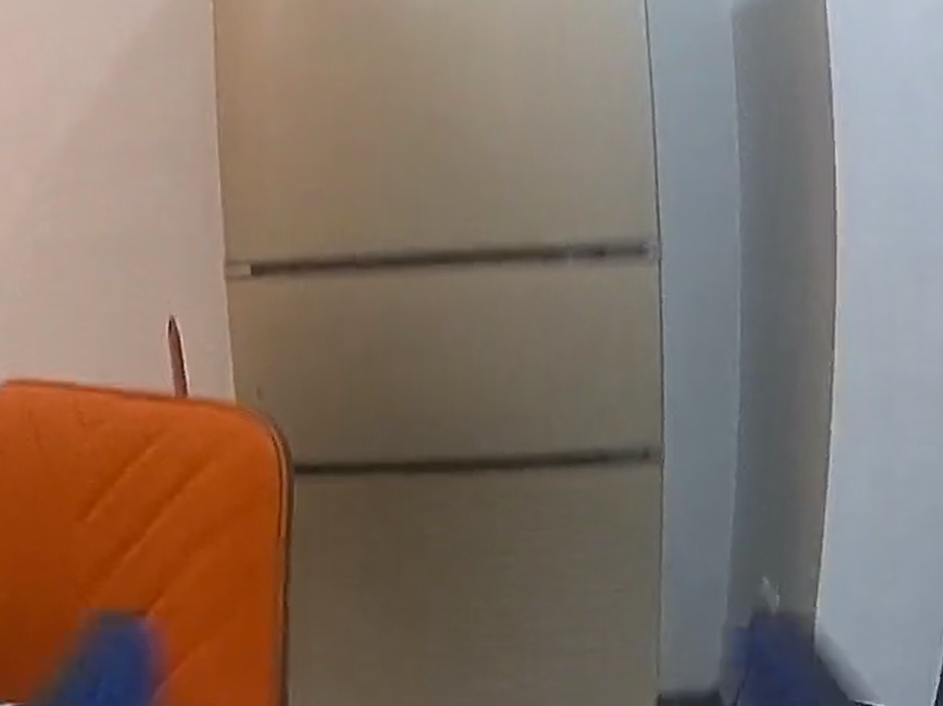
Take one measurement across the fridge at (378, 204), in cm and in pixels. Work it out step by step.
True size ≈ 50.8 cm
Endpoints: (224, 212), (654, 190)
Apparent size = sqrt((654 - 224)^2 + (212 - 190)^2) = 431 px
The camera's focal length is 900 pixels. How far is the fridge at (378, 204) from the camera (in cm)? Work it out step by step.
Depth = focal length * true size / apparent size = 900 * 50.8 / 431 = 106.1 cm
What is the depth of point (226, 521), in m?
0.51
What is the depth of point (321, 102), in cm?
101.0
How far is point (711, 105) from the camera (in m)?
1.49
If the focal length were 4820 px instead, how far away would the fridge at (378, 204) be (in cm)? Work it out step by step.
Depth = focal length * true size / apparent size = 4820 * 50.8 / 431 = 568.1 cm
